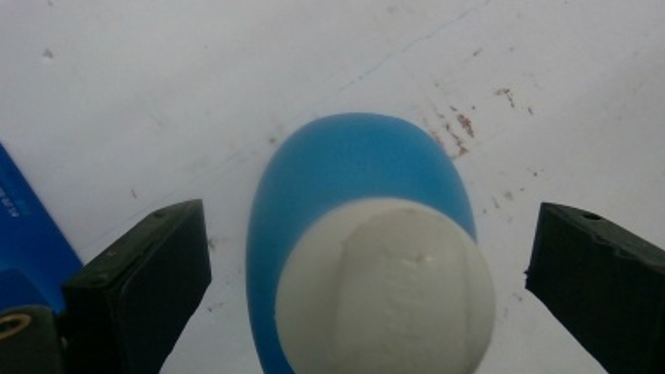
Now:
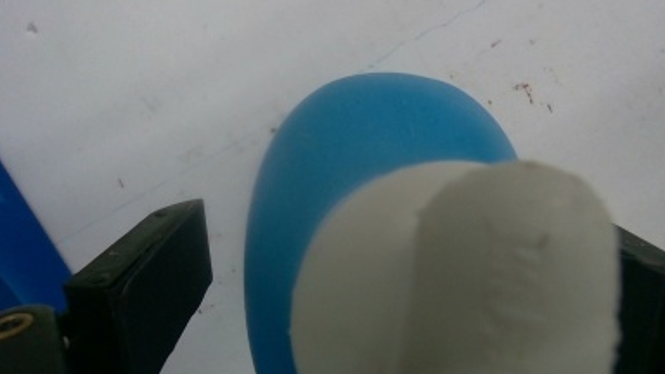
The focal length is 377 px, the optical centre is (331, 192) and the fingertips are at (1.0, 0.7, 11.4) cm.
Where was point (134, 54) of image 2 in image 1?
[141, 74]
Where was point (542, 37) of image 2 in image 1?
[521, 44]
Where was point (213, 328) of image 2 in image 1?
[224, 325]
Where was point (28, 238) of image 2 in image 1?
[52, 247]
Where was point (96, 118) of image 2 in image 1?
[108, 134]
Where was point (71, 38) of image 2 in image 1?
[84, 62]
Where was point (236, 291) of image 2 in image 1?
[241, 291]
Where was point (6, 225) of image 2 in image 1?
[32, 236]
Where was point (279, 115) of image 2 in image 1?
[277, 126]
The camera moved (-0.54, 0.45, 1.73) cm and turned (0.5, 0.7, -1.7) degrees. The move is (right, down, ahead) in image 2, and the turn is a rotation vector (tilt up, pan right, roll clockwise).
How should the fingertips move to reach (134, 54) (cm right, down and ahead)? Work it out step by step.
Same point in image 1: (141, 74)
Lens distortion: small
Without the rotation = (141, 74) rotated by (-0.5, -0.7, 1.7) degrees = (139, 71)
Parallax in y = 71 - 54 = 17 px
Pixels from centre = 71 - 192 = -121 px
Depth = (focal length * move down - pixels from centre * move ahead) / parallax = (377 * 0.45 - (-121) * 1.73) / 17 = (169.65 - (-209.33)) / 17 = 378.98 / 17 = 22.3 cm
Right of the camera ≈ -11.8 cm
Down from the camera ≈ -8.3 cm
Offset = (right, down, depth) - fingertips = (-11.8, -8.3, 22.3) - (1.0, 0.7, 11.4) = (-12.8, -9.0, 10.9) cm
Between the fingers? no
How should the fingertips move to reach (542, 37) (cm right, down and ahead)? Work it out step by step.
Same point in image 1: (521, 44)
Lens distortion: small
Without the rotation = (521, 44) rotated by (-0.5, -0.7, 1.7) degrees = (519, 54)
Parallax in x = 519 - 542 = -23 px
Pixels from centre = 519 - 331 = 188 px
Depth = (focal length * move right - pixels from centre * move ahead) / parallax = (377 * (-0.54) - 188 * 1.73) / (-23) = (-203.58 - 325.24) / (-23) = -528.82 / (-23) = 23.0 cm
Right of the camera ≈ 13.1 cm
Down from the camera ≈ -9.6 cm
Offset = (right, down, depth) - fingertips = (13.1, -9.6, 23.0) - (1.0, 0.7, 11.4) = (12.1, -10.3, 11.6) cm
Between the fingers? no
